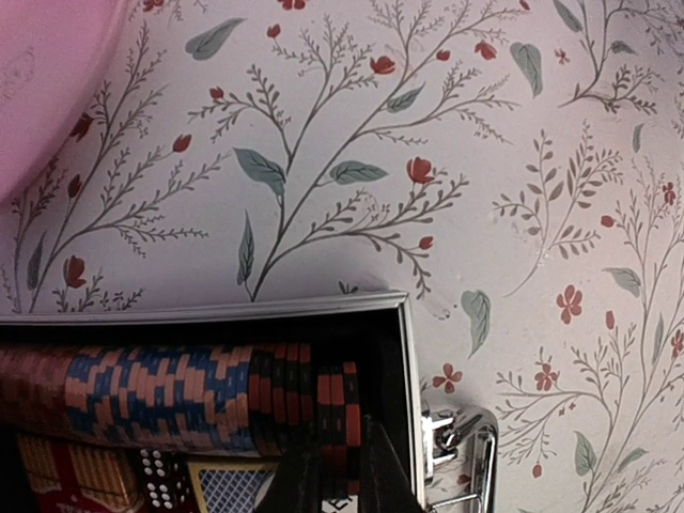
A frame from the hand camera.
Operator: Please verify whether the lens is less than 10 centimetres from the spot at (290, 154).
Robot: no
